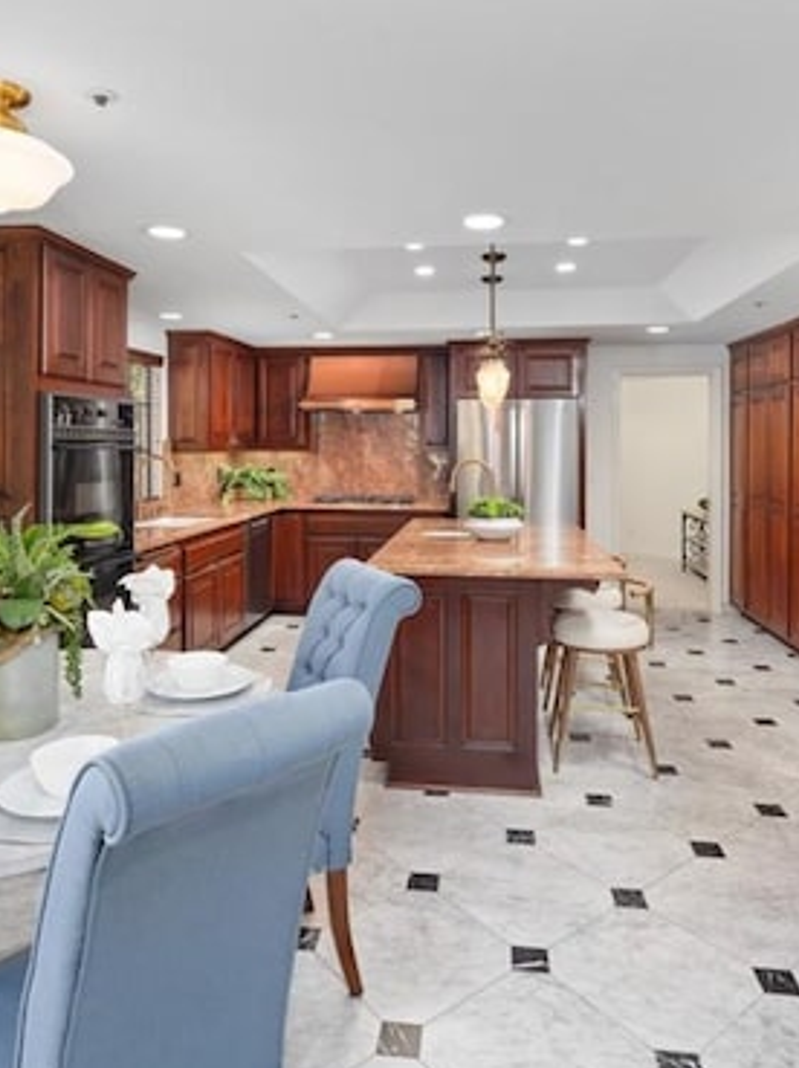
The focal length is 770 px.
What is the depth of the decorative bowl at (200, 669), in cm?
199.0
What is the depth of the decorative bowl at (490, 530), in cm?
405.9
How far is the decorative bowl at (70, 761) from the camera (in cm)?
142.0
